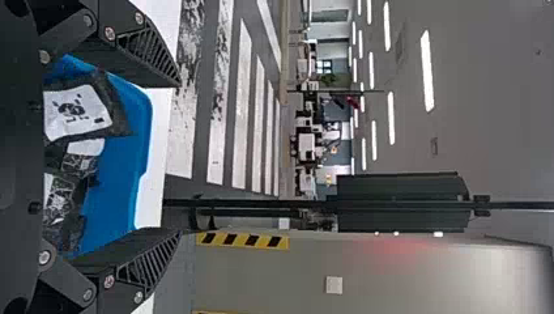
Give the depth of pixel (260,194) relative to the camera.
490.4 cm
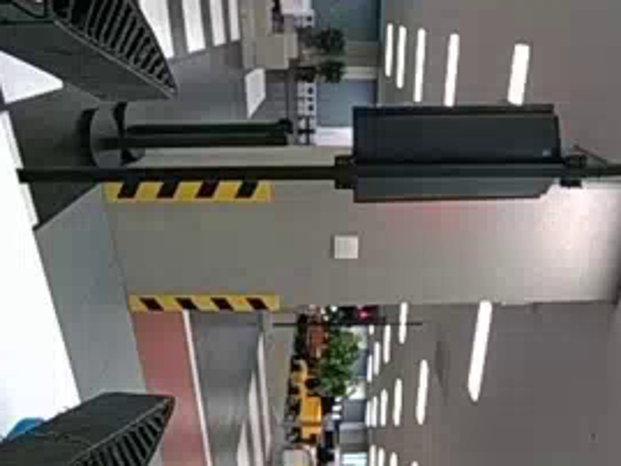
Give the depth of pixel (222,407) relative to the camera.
474.2 cm
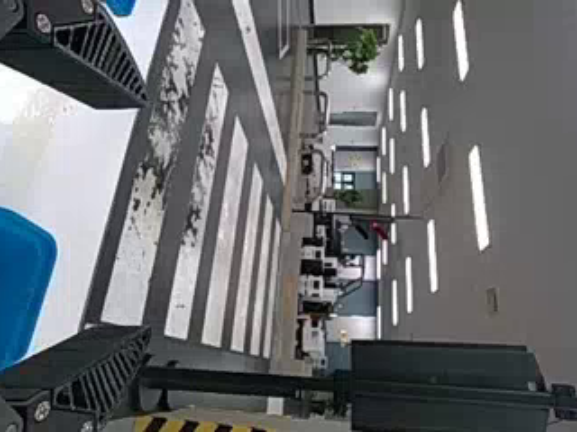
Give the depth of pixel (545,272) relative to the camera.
307.2 cm
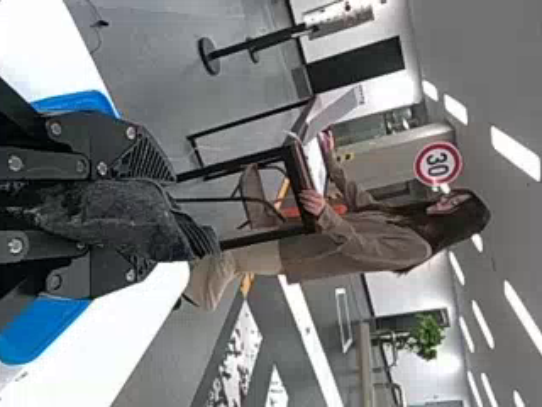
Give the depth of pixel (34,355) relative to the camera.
38.0 cm
